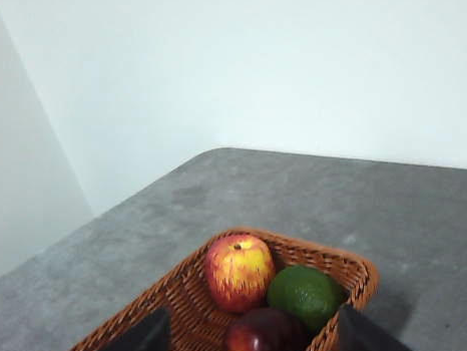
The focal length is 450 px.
Determine if the end effector, advanced 40 cm along its pointing direction, would still be short of the green fruit near (302, 291). True or false?
False
Is the green fruit near (302, 291) rightward of where the gripper currently is? True or false?
True
Should the hand be moved left or right to match up with the apple near (240, 266)? Use a full sentence.
To center on the apple near (240, 266), the arm must translate left.
Along the direction of approach, how far does the apple near (240, 266) lie ahead of the tips, in cm? Use a full sentence.
Ignoring sideways offset, the apple near (240, 266) is ahead of the fingertips along the tool axis by 27.0 cm.
